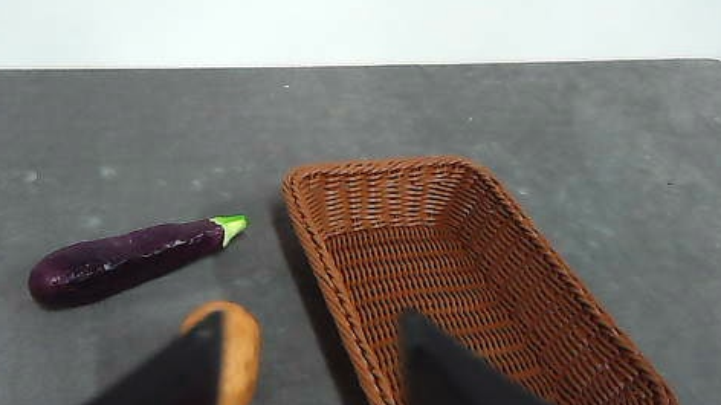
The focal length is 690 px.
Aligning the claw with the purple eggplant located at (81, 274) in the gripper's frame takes 16.1 cm to the left and 15.2 cm down.
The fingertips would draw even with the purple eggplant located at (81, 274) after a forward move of 32.0 cm.
